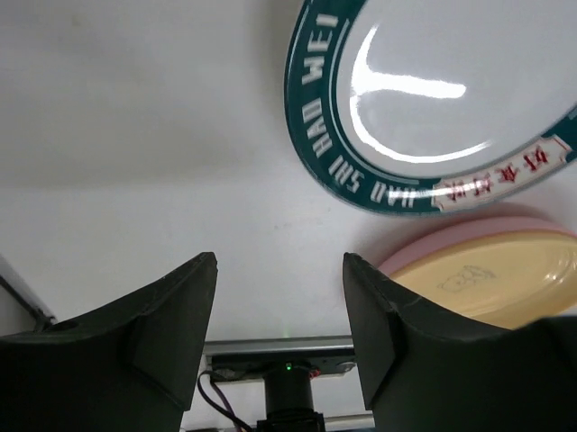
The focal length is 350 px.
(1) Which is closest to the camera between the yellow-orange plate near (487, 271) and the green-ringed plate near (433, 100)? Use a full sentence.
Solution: From the camera's viewpoint, the closer of the yellow-orange plate near (487, 271) and the green-ringed plate near (433, 100) is the green-ringed plate.
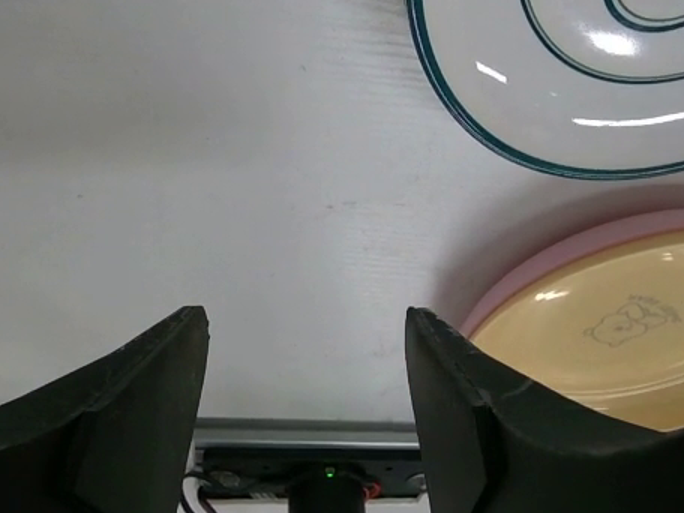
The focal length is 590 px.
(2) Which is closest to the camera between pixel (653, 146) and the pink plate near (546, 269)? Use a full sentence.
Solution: From the camera's viewpoint, the closer of pixel (653, 146) and the pink plate near (546, 269) is pixel (653, 146).
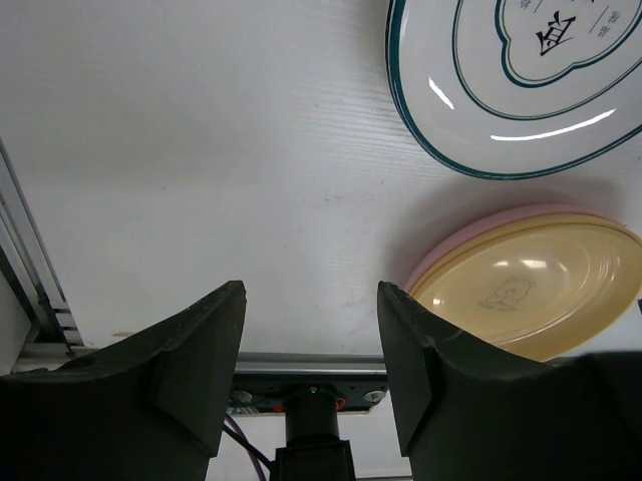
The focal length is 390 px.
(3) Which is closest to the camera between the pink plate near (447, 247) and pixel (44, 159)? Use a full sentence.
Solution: From the camera's viewpoint, the closer of the pink plate near (447, 247) and pixel (44, 159) is pixel (44, 159).
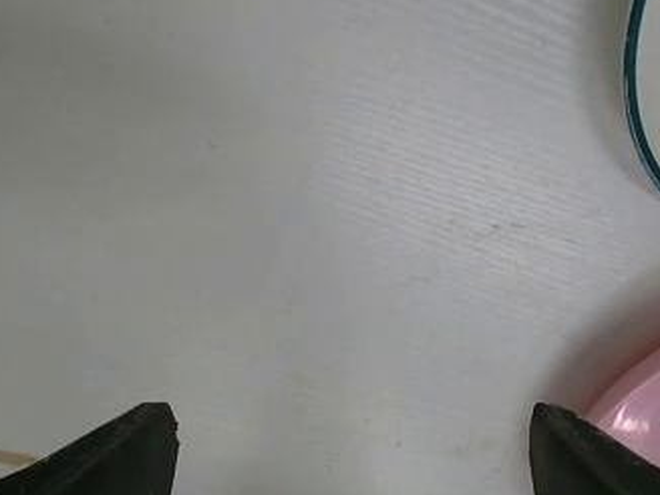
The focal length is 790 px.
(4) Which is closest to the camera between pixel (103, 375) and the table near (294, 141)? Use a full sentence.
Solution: From the camera's viewpoint, the closer of pixel (103, 375) and the table near (294, 141) is the table near (294, 141).
